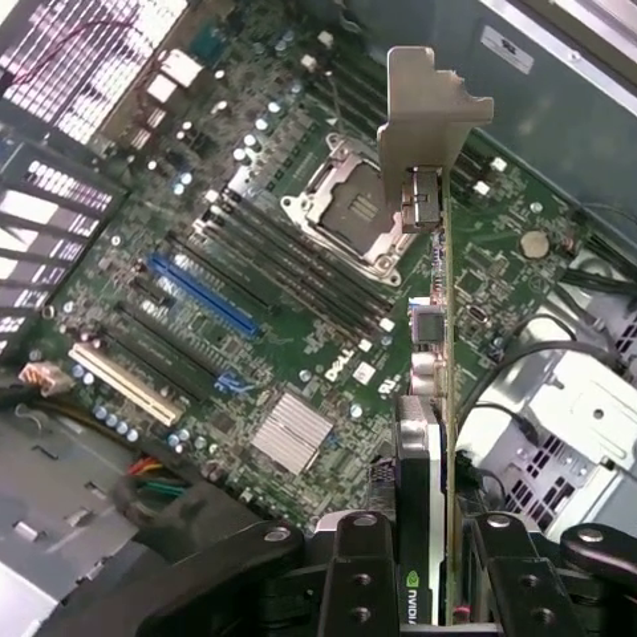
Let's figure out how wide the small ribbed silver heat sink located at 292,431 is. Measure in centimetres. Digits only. 4.3
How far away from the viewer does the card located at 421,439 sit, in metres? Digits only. 0.139
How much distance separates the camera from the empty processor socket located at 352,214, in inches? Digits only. 14.6
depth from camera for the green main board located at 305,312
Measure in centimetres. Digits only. 37.2
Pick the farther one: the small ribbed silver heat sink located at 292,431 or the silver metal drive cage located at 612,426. small ribbed silver heat sink
